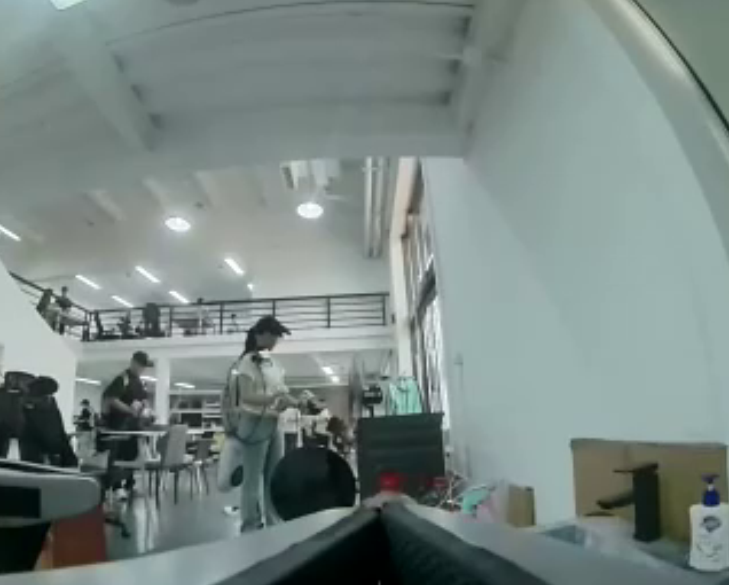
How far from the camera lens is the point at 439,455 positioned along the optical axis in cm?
170.3

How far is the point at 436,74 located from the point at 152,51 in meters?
1.530

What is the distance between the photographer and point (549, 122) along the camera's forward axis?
3.762 ft

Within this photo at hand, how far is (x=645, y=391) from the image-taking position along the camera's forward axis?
0.702m

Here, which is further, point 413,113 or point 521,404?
point 413,113

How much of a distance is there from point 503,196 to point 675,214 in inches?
40.38

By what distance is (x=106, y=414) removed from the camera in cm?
277.4

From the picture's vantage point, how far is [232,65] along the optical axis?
1.652 m

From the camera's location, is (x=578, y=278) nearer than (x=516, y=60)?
Yes

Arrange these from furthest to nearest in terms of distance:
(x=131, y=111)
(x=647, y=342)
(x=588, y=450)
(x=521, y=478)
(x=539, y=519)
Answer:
1. (x=131, y=111)
2. (x=521, y=478)
3. (x=539, y=519)
4. (x=588, y=450)
5. (x=647, y=342)

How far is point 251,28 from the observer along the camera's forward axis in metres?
1.468

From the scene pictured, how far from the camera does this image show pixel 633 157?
743mm

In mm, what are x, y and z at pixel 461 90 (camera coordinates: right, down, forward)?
(524, -1131, 1760)

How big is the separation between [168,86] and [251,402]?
1936 millimetres

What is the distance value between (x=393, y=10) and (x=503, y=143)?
0.841 meters

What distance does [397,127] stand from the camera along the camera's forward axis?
1.978 meters

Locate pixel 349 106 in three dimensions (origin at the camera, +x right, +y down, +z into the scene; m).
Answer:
(-0.098, -1.131, 2.003)

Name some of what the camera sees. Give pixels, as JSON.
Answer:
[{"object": "soap bottle", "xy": [707, 526]}]
